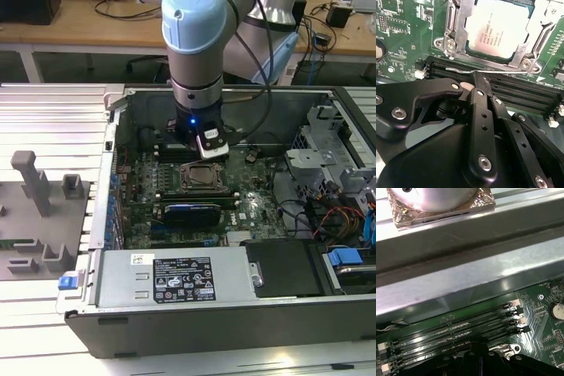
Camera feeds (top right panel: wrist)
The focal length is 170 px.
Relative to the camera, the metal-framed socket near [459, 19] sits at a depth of 13cm.
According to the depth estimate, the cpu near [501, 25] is 13cm from the camera.
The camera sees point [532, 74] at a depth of 16cm.
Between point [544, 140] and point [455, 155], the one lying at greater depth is point [544, 140].
